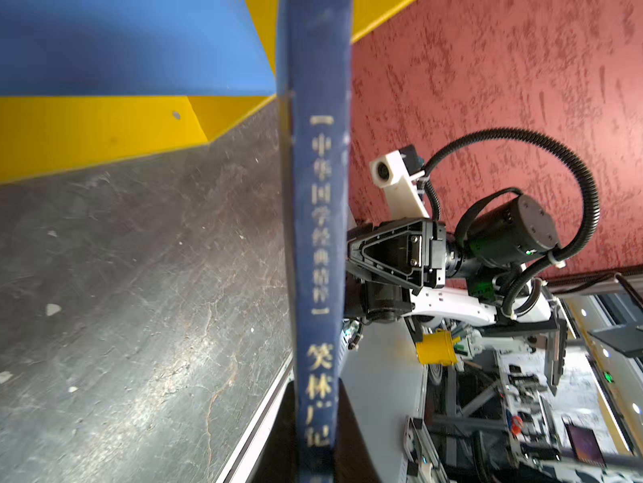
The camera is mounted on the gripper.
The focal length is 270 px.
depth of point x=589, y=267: 66.1 cm
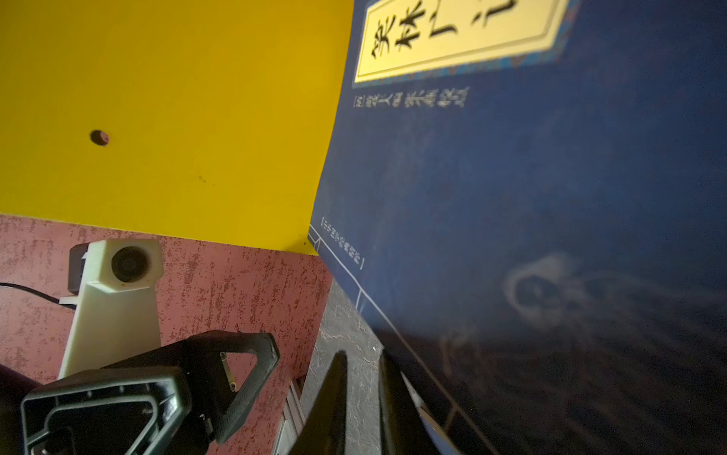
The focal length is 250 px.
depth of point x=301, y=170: 14.5 cm
